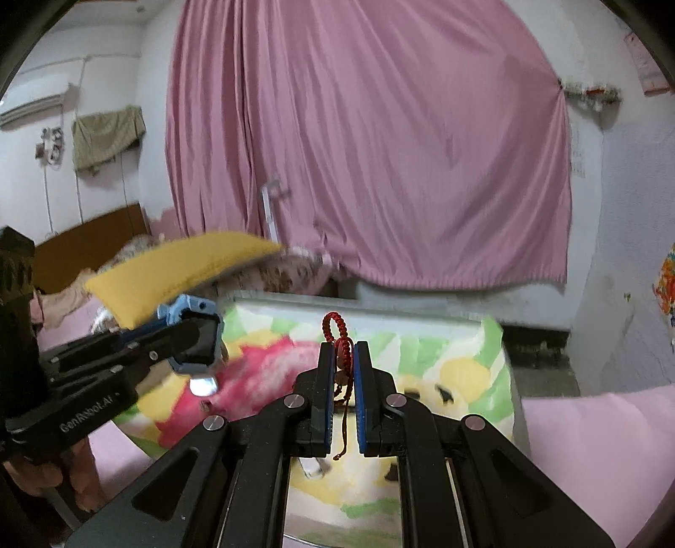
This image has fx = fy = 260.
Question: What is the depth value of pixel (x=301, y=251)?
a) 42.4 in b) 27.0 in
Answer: a)

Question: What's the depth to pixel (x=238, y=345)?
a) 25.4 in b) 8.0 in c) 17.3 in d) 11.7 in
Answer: d)

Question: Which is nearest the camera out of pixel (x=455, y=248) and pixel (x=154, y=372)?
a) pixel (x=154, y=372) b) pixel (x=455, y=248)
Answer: a)

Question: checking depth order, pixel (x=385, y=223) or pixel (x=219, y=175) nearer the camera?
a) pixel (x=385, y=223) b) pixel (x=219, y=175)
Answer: a)

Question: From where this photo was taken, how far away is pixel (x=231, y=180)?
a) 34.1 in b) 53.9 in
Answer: b)

